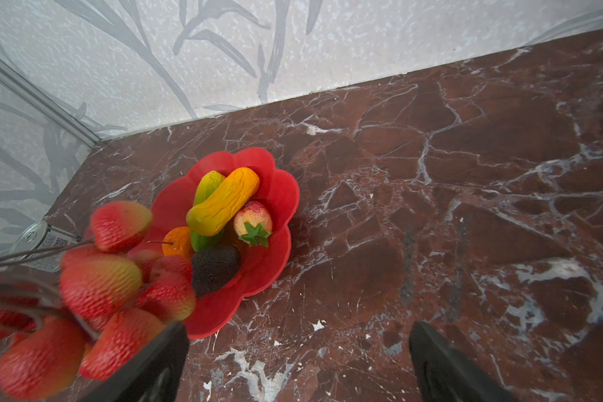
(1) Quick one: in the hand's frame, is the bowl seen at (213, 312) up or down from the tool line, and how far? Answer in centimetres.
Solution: The gripper should go 13.7 centimetres down.
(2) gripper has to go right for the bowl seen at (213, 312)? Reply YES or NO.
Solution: NO
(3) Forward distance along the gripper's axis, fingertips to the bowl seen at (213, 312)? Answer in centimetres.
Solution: I'd say 12.0 centimetres.
